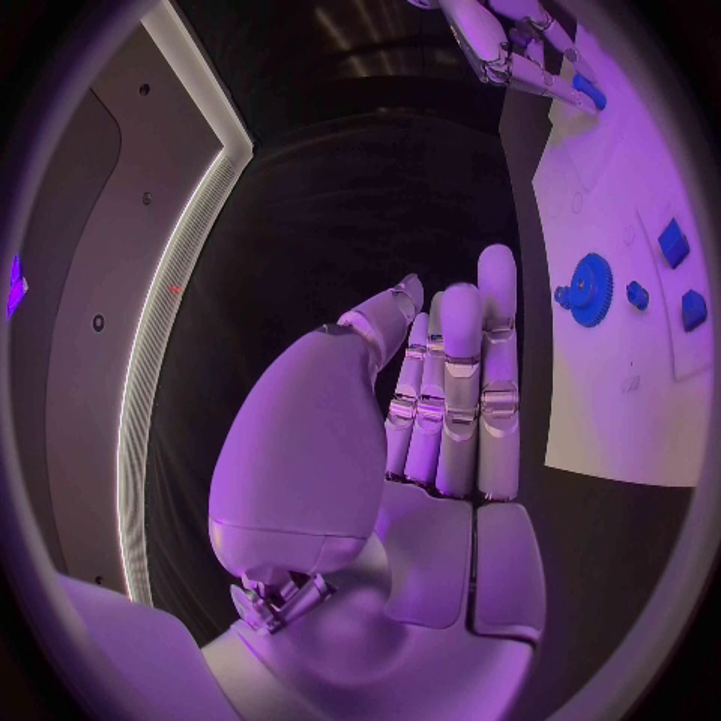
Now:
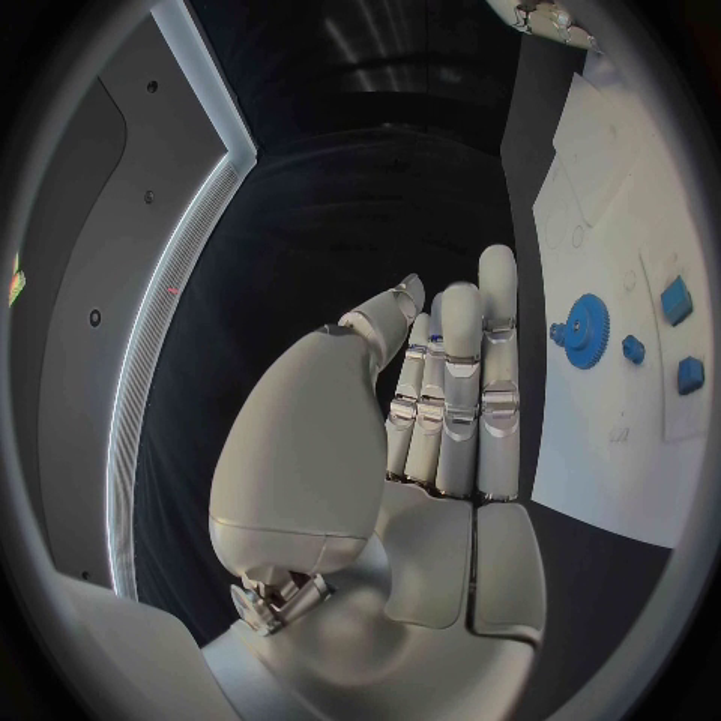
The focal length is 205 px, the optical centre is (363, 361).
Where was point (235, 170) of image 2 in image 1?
[231, 165]
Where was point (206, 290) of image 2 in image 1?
[208, 286]
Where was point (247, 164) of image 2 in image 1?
[243, 158]
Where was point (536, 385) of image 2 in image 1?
[544, 351]
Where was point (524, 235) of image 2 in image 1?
[525, 208]
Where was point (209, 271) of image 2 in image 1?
[210, 267]
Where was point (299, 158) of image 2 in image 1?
[296, 148]
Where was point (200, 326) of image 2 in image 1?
[203, 322]
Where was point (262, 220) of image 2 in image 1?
[261, 212]
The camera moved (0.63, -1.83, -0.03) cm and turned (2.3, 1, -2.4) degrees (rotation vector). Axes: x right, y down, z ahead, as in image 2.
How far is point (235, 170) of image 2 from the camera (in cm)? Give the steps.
In image 1: (231, 165)
Lens distortion: too large to triangulate
Depth by eye ~ 124.3 cm
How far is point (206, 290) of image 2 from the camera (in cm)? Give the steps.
In image 1: (208, 286)
Lens distortion: too large to triangulate
Depth by eye ~ 97.8 cm
